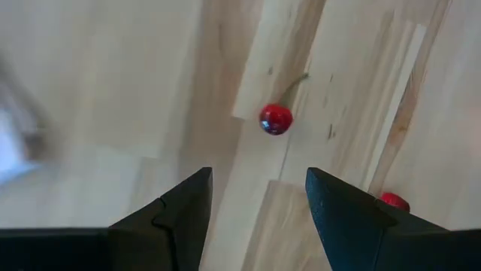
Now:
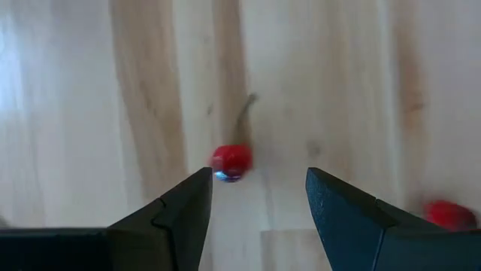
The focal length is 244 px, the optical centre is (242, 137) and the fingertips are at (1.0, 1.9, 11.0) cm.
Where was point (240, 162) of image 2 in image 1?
[282, 121]
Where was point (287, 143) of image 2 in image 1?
[316, 120]
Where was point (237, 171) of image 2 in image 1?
[278, 127]
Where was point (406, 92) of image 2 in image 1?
[402, 116]
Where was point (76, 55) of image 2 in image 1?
out of view
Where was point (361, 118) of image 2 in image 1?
[369, 123]
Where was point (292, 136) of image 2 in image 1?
[321, 117]
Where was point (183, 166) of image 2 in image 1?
[230, 108]
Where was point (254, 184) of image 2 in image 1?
[280, 141]
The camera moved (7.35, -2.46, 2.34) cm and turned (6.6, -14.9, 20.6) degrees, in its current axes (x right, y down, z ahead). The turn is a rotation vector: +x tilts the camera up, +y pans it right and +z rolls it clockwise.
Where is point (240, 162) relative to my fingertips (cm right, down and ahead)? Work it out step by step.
Match in image 1: (282, 121)
Lens distortion: small
Without the rotation = (282, 121) rotated by (-6.6, 14.9, -20.6) degrees = (346, 123)
Shift in x = 346 − 240 = 106 px
Pixels from centre = 346 − 242 = 104 px
Depth = (focal length × move right − pixels from centre × move ahead) / shift = (244 × 7.35 − 104 × 2.34) / 106 = (1793.4 − 243.36) / 106 = 1550.04 / 106 = 14.6 cm
Right of the camera = (x − centre x) × depth / focal length = (240 − 242) × 14.6 / 244 = -0.1 cm
Down from the camera = (y − centre y) × depth / focal length = (162 − 137) × 14.6 / 244 = 1.5 cm
From the fingertips = (right, down, depth) − fingertips = (-0.1, 1.5, 14.6) − (1.0, 1.9, 11.0) = (-1.1, -0.4, 3.6) cm
Between the fingers? no
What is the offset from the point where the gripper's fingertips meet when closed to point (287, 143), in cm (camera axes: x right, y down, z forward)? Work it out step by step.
Match in image 1: (316, 120)
Lens distortion: small
Without the rotation = (316, 120) rotated by (-6.6, 14.9, -20.6) degrees = (383, 107)
Shift in x = 383 − 287 = 96 px
Pixels from centre = 383 − 242 = 141 px
Depth = (focal length × move right − pixels from centre × move ahead) / shift = (244 × 7.35 − 141 × 2.34) / 96 = (1793.4 − 329.94) / 96 = 1463.46 / 96 = 15.2 cm
Right of the camera = (x − centre x) × depth / focal length = (287 − 242) × 15.2 / 244 = 2.8 cm
Down from the camera = (y − centre y) × depth / focal length = (143 − 137) × 15.2 / 244 = 0.4 cm
From the fingertips = (right, down, depth) − fingertips = (2.8, 0.4, 15.2) − (1.0, 1.9, 11.0) = (1.8, -1.5, 4.2) cm
Between the fingers? no
